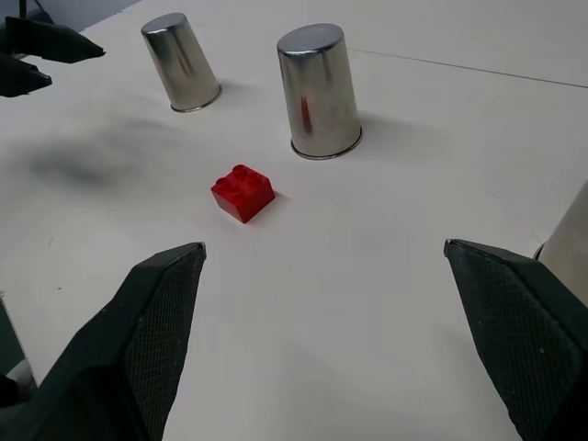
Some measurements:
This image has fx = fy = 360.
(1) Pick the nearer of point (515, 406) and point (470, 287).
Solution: point (515, 406)
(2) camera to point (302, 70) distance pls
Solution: approx. 9.7 inches
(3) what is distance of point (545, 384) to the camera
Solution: approx. 2.5 inches
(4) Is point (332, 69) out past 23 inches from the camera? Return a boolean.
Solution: false
